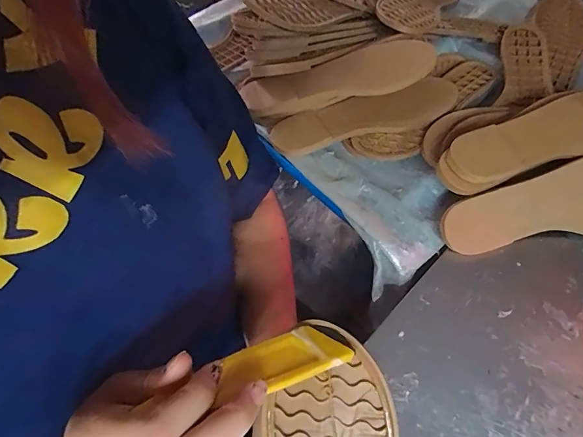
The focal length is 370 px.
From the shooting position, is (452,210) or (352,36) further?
(352,36)

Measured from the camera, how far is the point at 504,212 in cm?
35.8

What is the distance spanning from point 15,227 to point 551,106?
1.545 ft

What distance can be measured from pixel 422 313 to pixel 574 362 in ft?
0.448

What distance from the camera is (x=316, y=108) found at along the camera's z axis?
47.1 centimetres

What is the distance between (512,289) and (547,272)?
4.2 centimetres

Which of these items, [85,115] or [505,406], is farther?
[505,406]

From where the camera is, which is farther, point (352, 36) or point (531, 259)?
point (352, 36)

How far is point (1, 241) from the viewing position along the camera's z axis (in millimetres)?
191

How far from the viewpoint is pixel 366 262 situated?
67.1cm

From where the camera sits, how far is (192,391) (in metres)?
0.189

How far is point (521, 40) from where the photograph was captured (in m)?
0.473

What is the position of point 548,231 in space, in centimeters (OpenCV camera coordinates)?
(27.1, 1.4, 36.2)

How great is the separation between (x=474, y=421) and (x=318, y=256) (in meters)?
0.428

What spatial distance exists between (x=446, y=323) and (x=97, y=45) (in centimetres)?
34.0

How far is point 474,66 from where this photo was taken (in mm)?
499

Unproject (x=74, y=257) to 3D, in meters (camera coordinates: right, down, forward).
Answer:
(-0.115, 0.021, 0.213)

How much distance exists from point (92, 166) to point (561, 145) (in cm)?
40.5

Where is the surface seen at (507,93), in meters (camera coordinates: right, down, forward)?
(0.277, -0.160, 0.446)

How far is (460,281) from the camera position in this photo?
35.4 cm

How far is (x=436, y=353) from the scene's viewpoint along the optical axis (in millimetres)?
325

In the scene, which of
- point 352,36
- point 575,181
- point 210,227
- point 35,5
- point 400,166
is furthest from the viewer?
point 352,36

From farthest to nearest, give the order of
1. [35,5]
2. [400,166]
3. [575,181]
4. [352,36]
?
[352,36] → [400,166] → [575,181] → [35,5]
